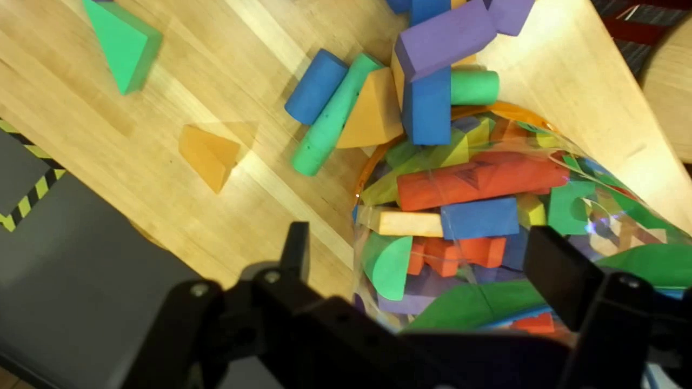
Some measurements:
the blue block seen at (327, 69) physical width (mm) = 37
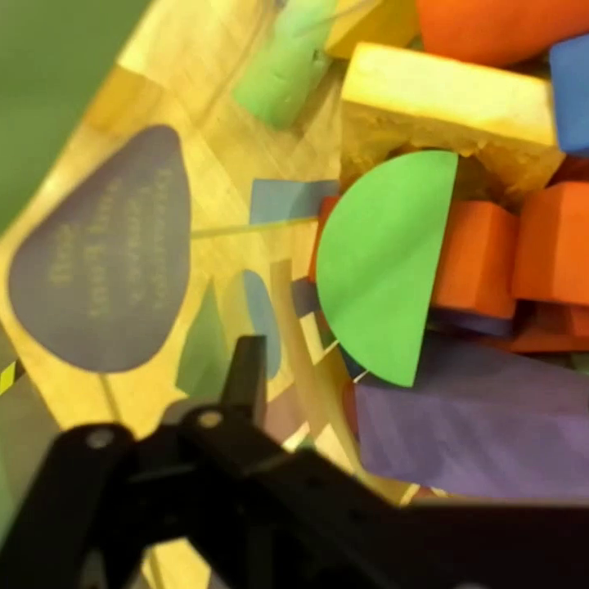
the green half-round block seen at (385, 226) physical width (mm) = 40
